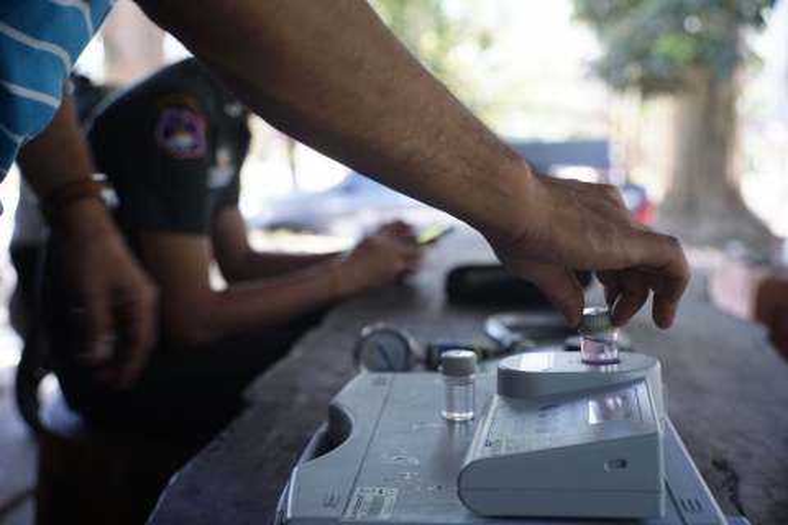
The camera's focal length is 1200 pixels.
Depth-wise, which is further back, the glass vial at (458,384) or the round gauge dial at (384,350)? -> The round gauge dial
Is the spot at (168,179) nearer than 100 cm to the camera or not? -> No
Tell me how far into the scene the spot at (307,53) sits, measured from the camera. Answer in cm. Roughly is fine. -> 83 cm
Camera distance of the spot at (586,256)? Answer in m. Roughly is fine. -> 0.95 m
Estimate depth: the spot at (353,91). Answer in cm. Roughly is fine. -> 85 cm
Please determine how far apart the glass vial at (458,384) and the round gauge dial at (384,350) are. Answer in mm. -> 268 mm
